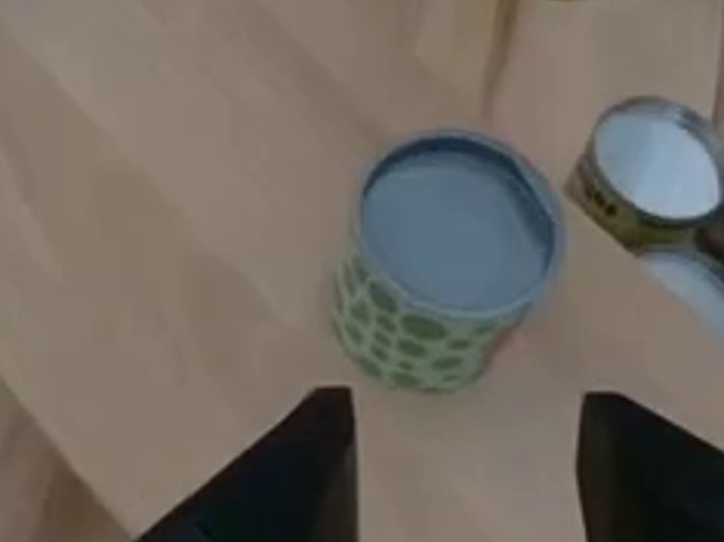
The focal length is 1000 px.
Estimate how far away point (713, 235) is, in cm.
54.4
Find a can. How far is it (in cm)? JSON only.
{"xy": [460, 229], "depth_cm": 29.7}
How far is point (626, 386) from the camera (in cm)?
34.1
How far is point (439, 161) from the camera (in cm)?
30.6
